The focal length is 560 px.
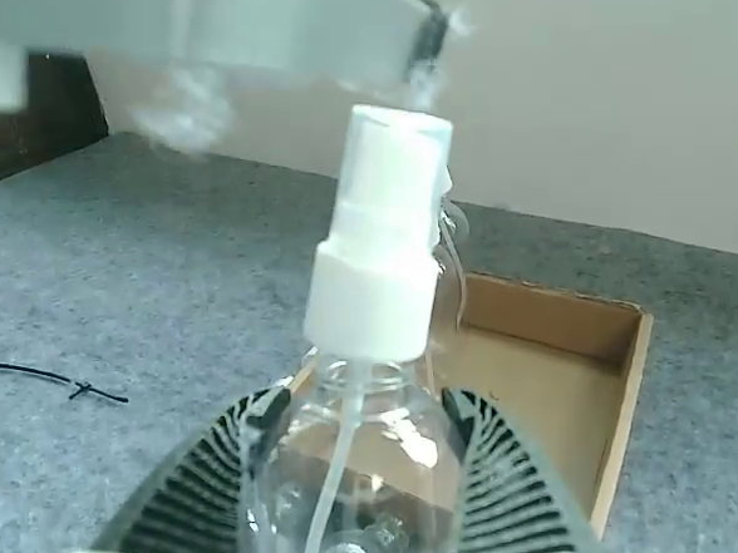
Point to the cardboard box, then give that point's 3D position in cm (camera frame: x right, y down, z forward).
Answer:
[559,363], at (11.3, 5.2, 33.3)

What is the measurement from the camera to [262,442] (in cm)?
10.4

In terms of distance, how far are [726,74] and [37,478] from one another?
0.469 metres

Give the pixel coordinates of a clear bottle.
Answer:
[352,488]

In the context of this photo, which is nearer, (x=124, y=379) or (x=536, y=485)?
(x=536, y=485)

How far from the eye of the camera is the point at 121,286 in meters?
0.445

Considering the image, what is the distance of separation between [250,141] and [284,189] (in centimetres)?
9.1

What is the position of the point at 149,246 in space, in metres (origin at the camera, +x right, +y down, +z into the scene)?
(-0.188, -0.026, 0.493)

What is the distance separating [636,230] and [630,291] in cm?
8.1

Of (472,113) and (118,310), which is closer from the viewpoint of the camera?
(118,310)

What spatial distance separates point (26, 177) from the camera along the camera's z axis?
63.7cm

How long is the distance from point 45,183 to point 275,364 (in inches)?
16.50

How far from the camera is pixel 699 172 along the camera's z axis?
397 millimetres

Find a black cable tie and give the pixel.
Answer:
[32, 370]

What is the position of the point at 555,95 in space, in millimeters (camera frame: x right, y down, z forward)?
(139, -135, 423)

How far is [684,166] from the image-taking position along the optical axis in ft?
1.314

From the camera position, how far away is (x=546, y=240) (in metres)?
0.449

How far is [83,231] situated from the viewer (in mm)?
525

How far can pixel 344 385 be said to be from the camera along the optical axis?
0.104 m

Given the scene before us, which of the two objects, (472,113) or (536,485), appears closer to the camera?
(536,485)
